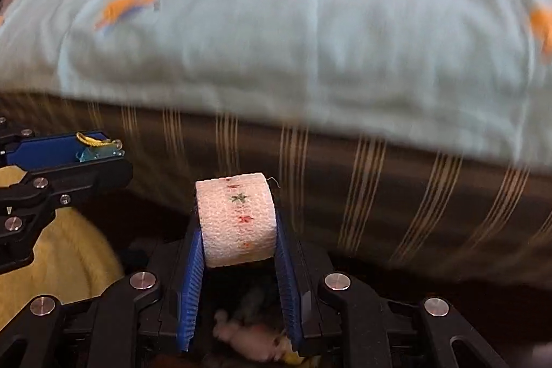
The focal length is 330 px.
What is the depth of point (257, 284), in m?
0.479
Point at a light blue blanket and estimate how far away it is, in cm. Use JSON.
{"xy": [420, 11], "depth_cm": 13.4}
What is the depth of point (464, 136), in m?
0.122
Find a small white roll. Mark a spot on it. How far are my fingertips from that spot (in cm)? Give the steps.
Where the fingertips would meet: pixel (238, 229), depth ≈ 12.9 cm
Small white roll: pixel (235, 208), depth ≈ 10.7 cm
Ahead = object depth - fingertip depth = 10.7 - 12.9 = -2.2 cm
Right of the fingertips ≈ -0.1 cm
Down from the fingertips ≈ -1.4 cm
Total distance = √(ahead² + right² + down²) = √((-2.2)² + (-0.1)² + (-1.4)²) = 2.6 cm
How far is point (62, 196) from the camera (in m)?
0.115
